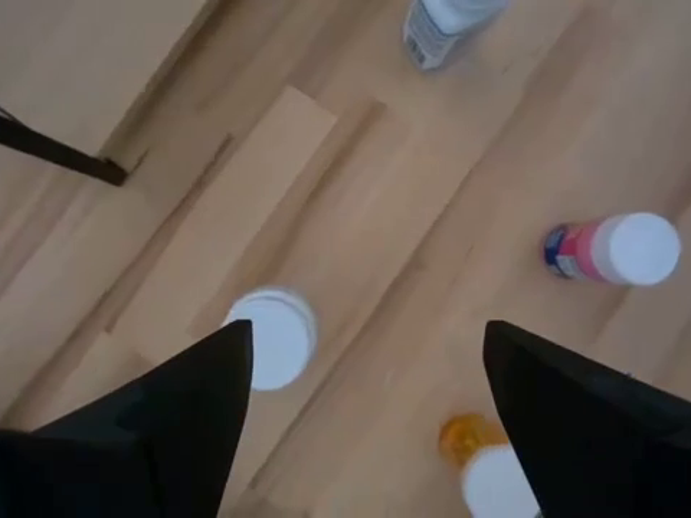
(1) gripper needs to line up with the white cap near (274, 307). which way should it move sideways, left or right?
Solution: left
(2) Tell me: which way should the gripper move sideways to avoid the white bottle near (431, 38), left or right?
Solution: left
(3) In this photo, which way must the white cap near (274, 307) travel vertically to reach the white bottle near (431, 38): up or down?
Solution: up
